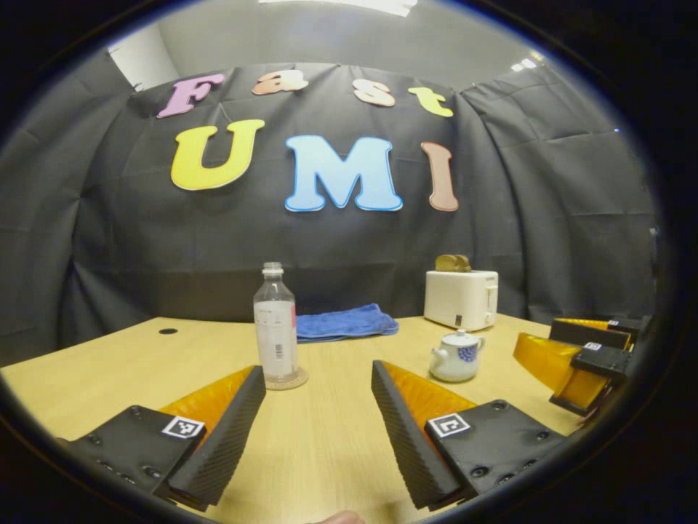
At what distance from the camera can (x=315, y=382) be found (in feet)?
1.12

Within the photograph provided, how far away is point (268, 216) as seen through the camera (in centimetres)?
68.8

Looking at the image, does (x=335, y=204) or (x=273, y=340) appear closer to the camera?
(x=273, y=340)

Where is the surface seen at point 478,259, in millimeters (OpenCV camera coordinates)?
(550, -15, 877)

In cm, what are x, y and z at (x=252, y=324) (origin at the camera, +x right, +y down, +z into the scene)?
(-30.5, 22.9, 67.6)

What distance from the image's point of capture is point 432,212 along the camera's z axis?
32.67 inches

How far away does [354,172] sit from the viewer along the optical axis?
75.8cm

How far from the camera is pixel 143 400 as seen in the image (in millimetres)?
176

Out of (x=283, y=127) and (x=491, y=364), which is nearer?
(x=491, y=364)

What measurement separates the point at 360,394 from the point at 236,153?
85.8 centimetres

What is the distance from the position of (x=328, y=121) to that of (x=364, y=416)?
0.99 m

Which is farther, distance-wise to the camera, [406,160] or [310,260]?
[406,160]

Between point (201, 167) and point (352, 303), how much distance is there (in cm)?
75.8

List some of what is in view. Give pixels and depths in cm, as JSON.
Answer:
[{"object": "teapot", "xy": [456, 356], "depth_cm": 30.3}, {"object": "round coaster", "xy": [287, 385], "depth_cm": 31.8}, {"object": "bottle", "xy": [275, 328], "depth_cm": 32.4}]

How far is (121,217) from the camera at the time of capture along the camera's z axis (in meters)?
0.54

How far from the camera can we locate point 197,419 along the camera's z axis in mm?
61

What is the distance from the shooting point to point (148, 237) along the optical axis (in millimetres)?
579

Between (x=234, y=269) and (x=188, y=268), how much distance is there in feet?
0.54
